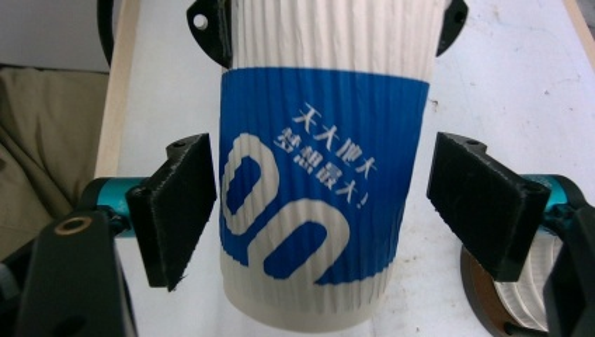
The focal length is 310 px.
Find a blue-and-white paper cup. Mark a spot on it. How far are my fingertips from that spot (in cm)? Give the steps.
Where the fingertips would meet: pixel (321, 185), depth ≈ 11.2 cm
Blue-and-white paper cup: pixel (324, 84), depth ≈ 7.4 cm
Ahead = object depth - fingertip depth = 7.4 - 11.2 = -3.8 cm
Right of the fingertips ≈ -0.2 cm
Down from the fingertips ≈ -2.7 cm
Total distance = √(ahead² + right² + down²) = √((-3.8)² + (-0.2)² + (-2.7)²) = 4.7 cm
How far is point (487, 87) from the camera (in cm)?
31.2
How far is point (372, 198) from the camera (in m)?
0.086
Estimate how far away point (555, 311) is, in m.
0.062
